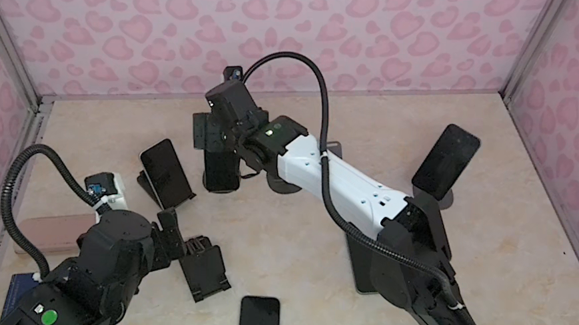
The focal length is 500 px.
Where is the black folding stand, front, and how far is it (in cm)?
(203, 282), 89.5 cm
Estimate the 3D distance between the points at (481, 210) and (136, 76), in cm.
83.7
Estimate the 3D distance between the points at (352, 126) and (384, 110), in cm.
9.9
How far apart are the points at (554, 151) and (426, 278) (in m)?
0.700
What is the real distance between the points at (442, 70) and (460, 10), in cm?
16.9
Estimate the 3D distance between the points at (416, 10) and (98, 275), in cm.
88.6
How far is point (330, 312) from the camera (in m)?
0.895
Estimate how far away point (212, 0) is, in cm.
106.1
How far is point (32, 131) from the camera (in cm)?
119.3
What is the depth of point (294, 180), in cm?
69.8
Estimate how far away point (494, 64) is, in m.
1.212
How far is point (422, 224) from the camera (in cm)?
63.8
